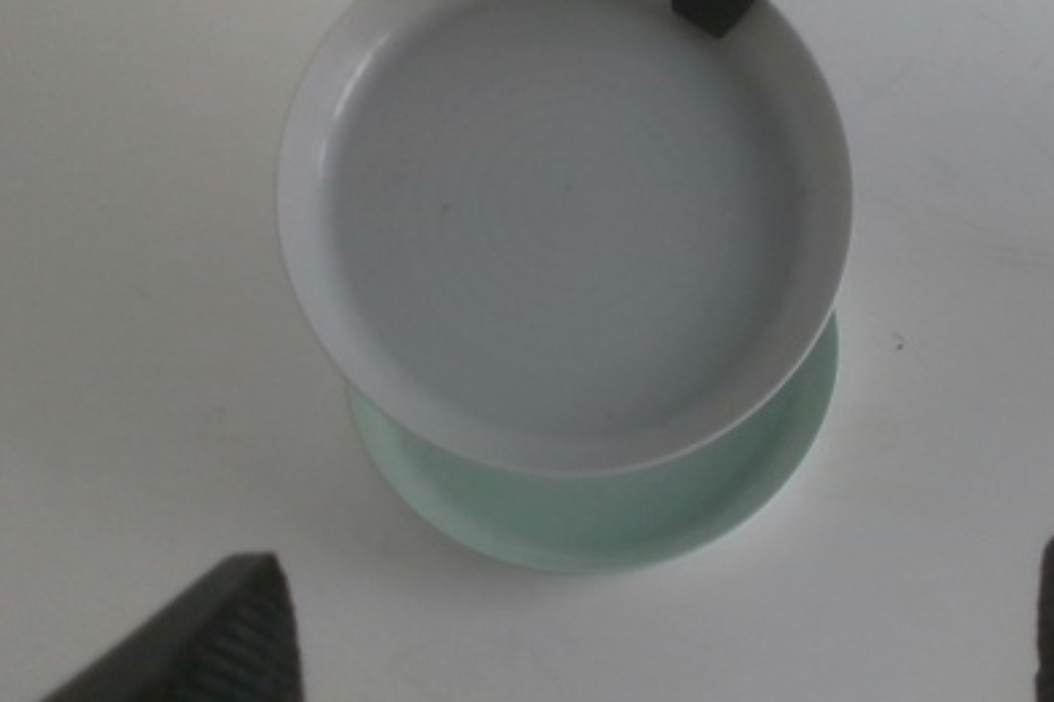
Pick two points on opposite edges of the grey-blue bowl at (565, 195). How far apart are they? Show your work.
True span ≈ 17.8 cm
Opposite edges: (278, 197), (850, 197)
Span in the image = 850 − 278 = 572 px
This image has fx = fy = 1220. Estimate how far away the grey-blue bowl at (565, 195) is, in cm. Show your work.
Distance = focal length × true span ÷ span in the image = 1220 × 17.8 ÷ 572 = 38.0 cm
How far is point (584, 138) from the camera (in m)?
0.398
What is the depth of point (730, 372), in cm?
37.8
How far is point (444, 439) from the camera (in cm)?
36.3
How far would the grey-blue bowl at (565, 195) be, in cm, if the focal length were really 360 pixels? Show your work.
Distance = focal length × true span ÷ span in the image = 360 × 17.8 ÷ 572 = 11.2 cm
